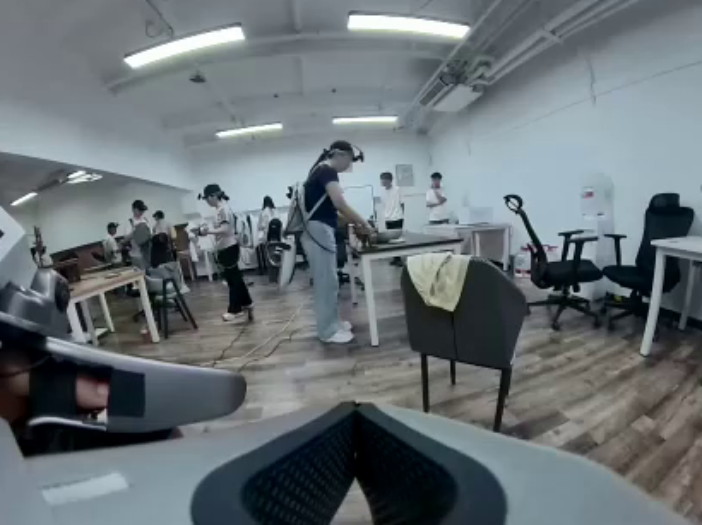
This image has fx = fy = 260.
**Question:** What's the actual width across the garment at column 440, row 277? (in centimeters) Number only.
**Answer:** 17.3

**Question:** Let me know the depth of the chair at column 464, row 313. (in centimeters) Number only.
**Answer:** 76.6

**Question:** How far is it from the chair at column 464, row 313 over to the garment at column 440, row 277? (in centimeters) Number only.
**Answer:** 14.7

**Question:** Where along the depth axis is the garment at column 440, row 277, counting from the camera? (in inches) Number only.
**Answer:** 28.9

